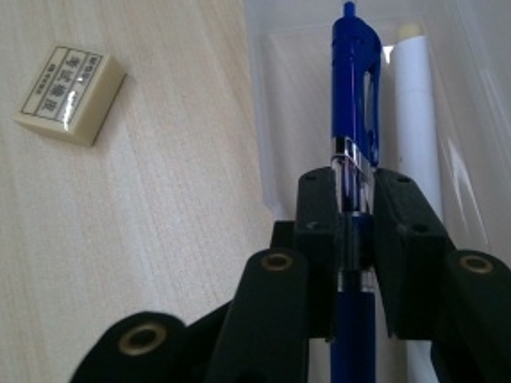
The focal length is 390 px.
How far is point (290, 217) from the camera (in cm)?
12.9
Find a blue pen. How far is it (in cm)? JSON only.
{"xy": [354, 45], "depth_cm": 10.3}
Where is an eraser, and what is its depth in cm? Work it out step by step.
Pixel: (65, 104)
Edge pixels: (49, 137), (92, 52)
Size in pixels = √((92 − 49)² + (137 − 52)²) = 95 px
Real size ≈ 3.2 cm
Depth = focal length × real size ÷ size in pixels = 390 × 3.2 ÷ 95 = 13.1 cm
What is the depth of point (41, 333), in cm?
11.8
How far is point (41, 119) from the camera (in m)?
0.127
